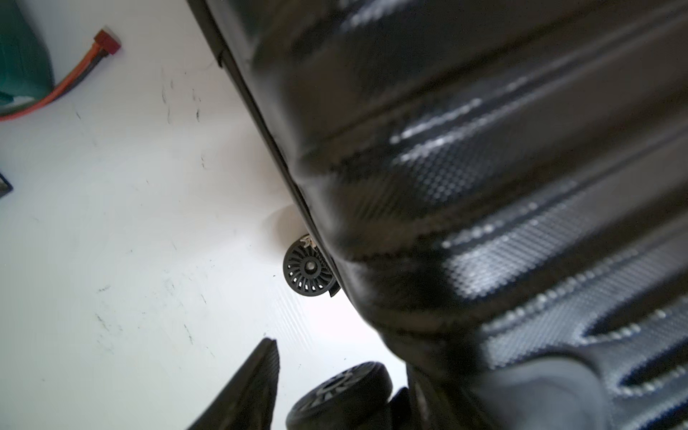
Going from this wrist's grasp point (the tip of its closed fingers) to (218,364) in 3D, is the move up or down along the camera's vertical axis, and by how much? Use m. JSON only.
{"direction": "down", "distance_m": 0.105}

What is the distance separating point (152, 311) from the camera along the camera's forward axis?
0.24 metres

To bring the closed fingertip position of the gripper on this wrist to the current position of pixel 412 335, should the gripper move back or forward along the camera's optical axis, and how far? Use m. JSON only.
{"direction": "back", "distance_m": 0.034}

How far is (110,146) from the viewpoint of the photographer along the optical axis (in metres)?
0.21

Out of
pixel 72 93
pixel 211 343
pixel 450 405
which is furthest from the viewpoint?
pixel 211 343

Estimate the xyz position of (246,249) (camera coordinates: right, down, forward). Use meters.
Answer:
(-0.101, 0.035, 0.250)

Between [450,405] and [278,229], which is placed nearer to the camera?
[450,405]

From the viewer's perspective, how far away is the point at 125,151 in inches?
8.52

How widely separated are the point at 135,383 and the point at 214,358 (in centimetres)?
8.1

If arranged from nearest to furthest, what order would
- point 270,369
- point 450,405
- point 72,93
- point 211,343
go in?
point 450,405, point 270,369, point 72,93, point 211,343

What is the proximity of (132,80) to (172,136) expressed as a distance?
0.05 m

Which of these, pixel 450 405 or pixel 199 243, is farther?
pixel 199 243

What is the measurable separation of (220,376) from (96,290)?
0.15 meters

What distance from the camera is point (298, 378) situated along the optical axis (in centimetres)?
28.5

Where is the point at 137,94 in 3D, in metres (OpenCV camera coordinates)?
(-0.181, -0.098, 0.211)

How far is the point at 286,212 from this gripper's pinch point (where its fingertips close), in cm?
17.4

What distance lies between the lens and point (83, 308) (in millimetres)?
232

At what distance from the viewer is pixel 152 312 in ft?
0.80

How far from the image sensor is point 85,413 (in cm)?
24.9

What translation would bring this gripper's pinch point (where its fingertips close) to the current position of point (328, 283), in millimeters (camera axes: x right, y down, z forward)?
(-16, 18, 156)

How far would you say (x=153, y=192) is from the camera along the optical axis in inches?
8.90

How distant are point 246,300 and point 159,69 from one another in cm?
21.9

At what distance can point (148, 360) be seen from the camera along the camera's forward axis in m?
0.25

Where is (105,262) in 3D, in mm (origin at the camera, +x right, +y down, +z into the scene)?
(-227, 43, 229)

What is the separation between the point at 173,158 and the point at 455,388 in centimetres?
26.4

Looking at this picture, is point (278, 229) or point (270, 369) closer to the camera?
point (270, 369)

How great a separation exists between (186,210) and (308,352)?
197 millimetres
